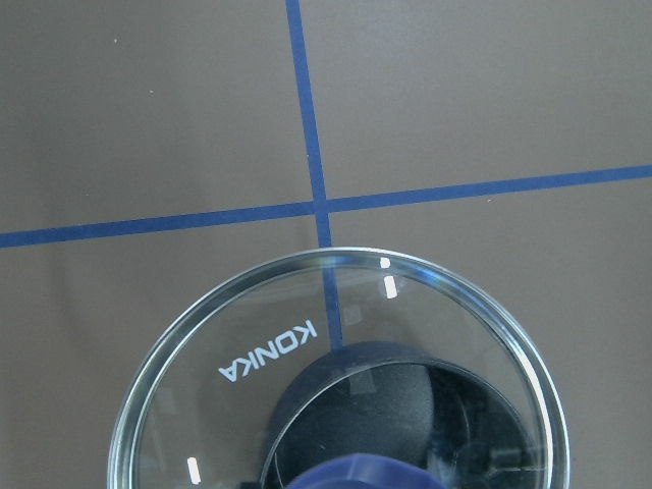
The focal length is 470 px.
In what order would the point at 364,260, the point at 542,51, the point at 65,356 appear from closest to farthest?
the point at 364,260 < the point at 65,356 < the point at 542,51

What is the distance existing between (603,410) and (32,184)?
47.3 cm

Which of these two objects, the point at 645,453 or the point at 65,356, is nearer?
the point at 65,356

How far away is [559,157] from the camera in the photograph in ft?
1.25

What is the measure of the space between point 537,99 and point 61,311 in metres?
0.40

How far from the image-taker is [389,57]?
366 mm

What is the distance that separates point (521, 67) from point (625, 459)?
332 millimetres

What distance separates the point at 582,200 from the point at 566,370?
0.455ft

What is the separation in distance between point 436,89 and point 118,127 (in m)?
0.24

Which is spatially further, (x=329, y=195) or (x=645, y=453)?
(x=645, y=453)

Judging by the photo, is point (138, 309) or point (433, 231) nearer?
point (138, 309)

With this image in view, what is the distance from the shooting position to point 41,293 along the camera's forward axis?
0.33 m

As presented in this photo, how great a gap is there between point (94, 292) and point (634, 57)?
1.528 ft

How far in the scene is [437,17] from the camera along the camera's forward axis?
0.37 metres

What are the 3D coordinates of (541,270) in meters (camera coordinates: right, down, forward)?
(0.173, 0.019, 0.380)

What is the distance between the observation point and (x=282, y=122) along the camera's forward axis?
0.35 meters

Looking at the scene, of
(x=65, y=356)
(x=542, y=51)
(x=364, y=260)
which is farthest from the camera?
(x=542, y=51)

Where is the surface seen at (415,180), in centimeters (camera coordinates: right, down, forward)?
(6.9, -5.1, 36.7)

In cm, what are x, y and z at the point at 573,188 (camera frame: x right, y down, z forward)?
(20.0, -4.7, 38.3)

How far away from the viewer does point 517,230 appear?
377 millimetres

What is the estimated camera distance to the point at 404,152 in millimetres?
367

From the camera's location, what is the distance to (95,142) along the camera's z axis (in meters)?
0.34

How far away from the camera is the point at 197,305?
213mm
